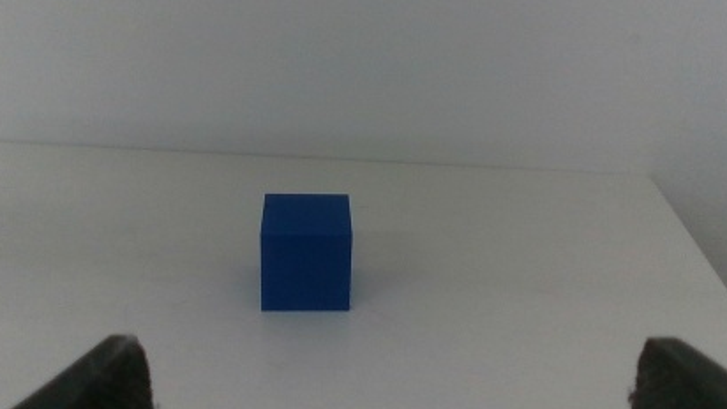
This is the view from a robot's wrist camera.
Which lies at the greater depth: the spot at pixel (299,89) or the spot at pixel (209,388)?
Of the spot at pixel (299,89) and the spot at pixel (209,388), the one sitting further away is the spot at pixel (299,89).
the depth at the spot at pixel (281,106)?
The picture puts the spot at pixel (281,106) at a depth of 65.0 cm.
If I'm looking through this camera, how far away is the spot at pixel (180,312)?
The distance between the lens and the spot at pixel (180,312) is 44.9 cm.
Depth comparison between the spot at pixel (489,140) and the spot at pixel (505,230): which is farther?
Measured from the camera, the farther of the spot at pixel (489,140) and the spot at pixel (505,230) is the spot at pixel (489,140).
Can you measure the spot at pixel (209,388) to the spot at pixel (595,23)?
Between the spot at pixel (209,388) and the spot at pixel (595,23), the distance is 40.5 cm.
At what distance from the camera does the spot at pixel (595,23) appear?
Relative to the camera, the spot at pixel (595,23) sits at a depth of 61.1 cm.
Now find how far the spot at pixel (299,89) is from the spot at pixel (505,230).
Measured point to point, the spot at pixel (505,230) and the spot at pixel (299,89) are 20.5 cm apart.
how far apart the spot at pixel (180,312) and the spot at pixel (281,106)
The distance of the spot at pixel (180,312) from the spot at pixel (281,106) is about 24.9 cm.
